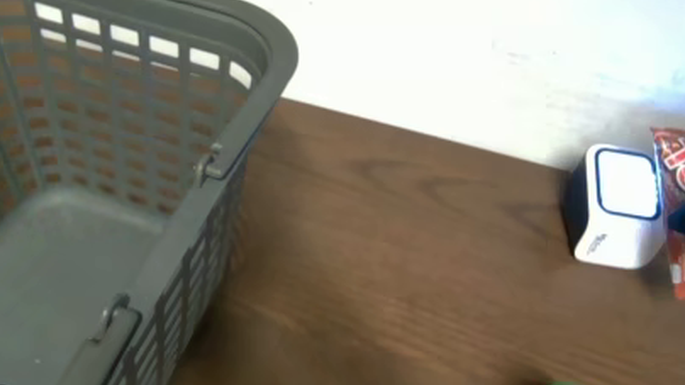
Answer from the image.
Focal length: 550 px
Question: What depth would a depth sensor at the camera report for the white scanner at (619, 207)?
Answer: 646 mm

Question: I'd like the distance from the camera to point (665, 66).
Answer: 664 mm

Question: Does point (606, 223) fall at a range of less than 1000 mm from the camera?
Answer: Yes

